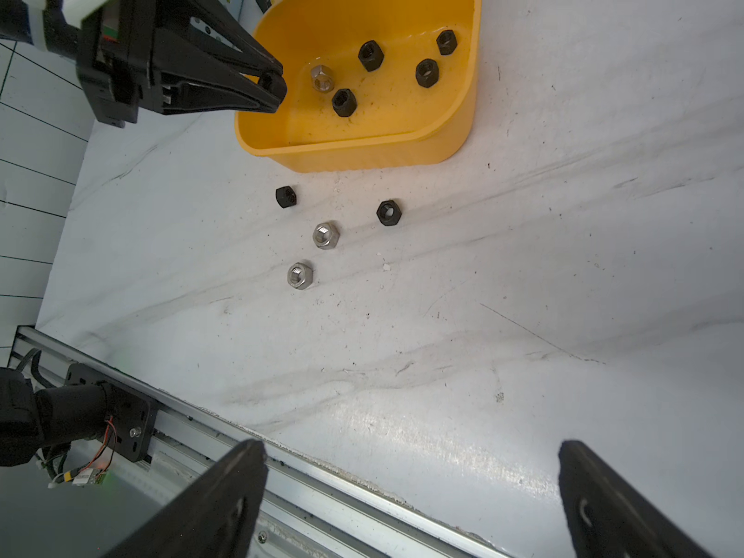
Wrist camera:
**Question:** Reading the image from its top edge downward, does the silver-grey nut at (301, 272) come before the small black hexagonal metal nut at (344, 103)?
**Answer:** no

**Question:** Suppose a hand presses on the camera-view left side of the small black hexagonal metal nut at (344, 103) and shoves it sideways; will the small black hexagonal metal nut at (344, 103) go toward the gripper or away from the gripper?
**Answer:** toward the gripper

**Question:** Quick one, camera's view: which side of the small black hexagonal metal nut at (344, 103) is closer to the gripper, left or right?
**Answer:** right

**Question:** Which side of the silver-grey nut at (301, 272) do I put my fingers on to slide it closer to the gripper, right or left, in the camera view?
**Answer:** left

